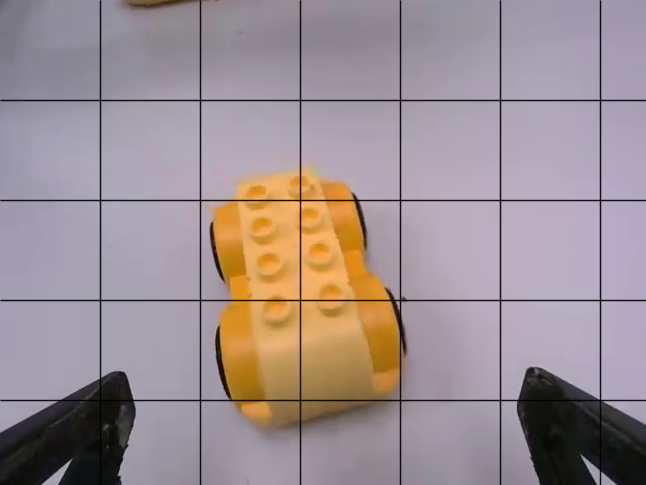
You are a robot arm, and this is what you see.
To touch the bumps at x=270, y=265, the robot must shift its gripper 1.8 centimetres to the left, 1.2 centimetres up and 4.2 centimetres forward.
